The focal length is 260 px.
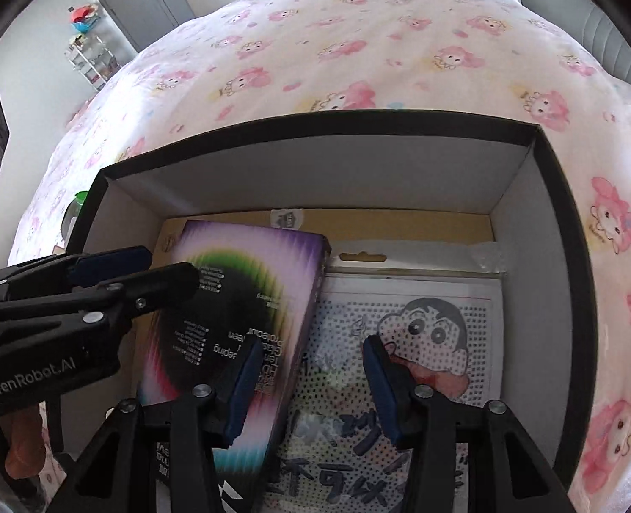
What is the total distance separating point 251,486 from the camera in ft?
0.324

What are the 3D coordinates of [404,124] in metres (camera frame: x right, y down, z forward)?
(0.039, -0.059, 0.100)

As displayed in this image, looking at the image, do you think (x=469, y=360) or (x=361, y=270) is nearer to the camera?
(x=469, y=360)

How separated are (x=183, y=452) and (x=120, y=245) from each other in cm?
19.2

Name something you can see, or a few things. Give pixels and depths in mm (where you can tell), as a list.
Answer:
- rainbow-printed carton (230, 289)
- black-rimmed box (315, 119): 106 mm
- cartoon bead-sheet packet (434, 322): 121 mm

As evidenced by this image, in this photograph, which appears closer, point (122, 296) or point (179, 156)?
point (122, 296)

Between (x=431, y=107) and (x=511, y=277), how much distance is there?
0.186 metres

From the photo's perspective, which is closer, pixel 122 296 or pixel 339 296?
pixel 122 296

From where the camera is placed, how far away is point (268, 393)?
0.117 meters

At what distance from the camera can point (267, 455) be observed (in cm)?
10.7

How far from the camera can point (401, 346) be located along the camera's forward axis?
0.121 meters

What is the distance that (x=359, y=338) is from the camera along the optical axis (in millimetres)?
127

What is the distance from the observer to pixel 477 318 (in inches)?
4.59

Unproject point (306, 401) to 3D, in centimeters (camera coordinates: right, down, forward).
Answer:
(-0.5, 7.6, 12.2)

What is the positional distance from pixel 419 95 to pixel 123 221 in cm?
30.9

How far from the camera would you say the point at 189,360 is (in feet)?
0.407

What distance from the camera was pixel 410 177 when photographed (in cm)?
13.4

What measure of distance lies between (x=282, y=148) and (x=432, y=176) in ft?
0.269
